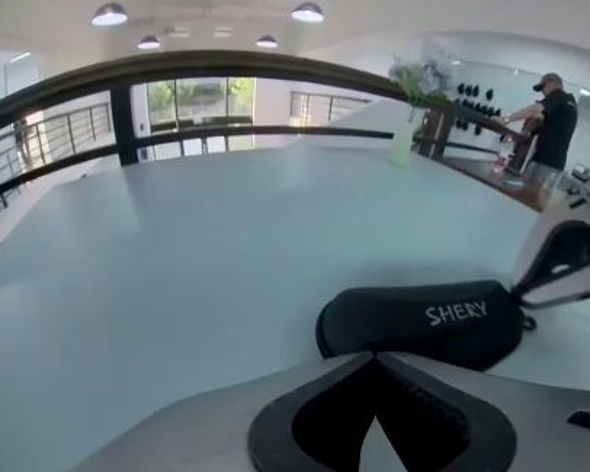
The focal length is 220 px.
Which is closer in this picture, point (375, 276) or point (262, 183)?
point (375, 276)

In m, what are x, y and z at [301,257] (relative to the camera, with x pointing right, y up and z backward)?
(0.007, -0.023, -0.240)

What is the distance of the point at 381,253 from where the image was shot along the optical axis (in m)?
0.241

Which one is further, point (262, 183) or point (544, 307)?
point (262, 183)

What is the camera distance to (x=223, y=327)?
6.81 inches

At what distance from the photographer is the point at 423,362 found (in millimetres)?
80

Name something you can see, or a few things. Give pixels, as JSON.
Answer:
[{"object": "railing", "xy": [191, 71]}]

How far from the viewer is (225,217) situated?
1.035 ft

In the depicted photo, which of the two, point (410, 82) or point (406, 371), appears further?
point (410, 82)

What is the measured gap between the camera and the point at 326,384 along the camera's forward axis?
72 mm

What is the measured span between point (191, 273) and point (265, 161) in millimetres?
373

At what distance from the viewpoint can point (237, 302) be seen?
19.4cm

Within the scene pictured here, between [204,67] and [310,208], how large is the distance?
550 mm

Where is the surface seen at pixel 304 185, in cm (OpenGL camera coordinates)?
(1.5, 9.4, -41.0)

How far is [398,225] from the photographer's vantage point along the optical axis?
293 millimetres

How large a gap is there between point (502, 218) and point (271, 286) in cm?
46.6

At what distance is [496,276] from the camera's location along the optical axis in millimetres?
191

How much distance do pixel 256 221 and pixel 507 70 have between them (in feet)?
17.423
